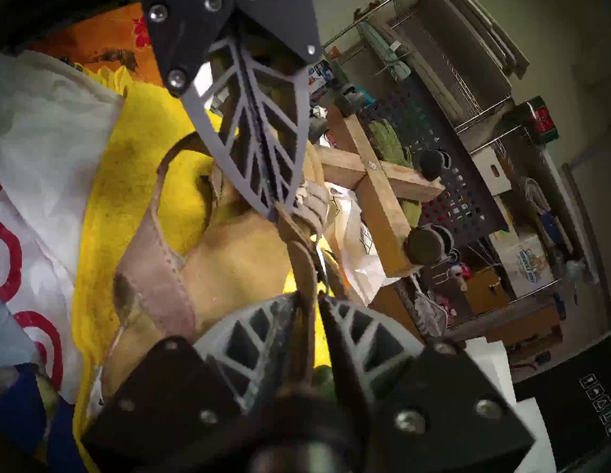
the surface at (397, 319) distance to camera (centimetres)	172.1
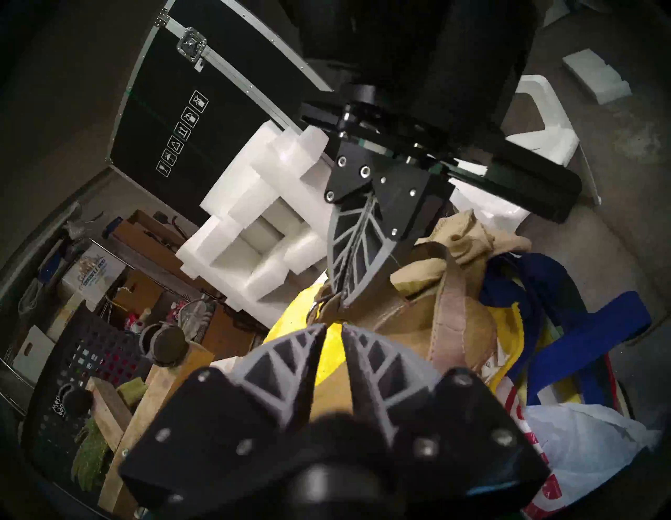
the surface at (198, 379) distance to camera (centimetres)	7.1
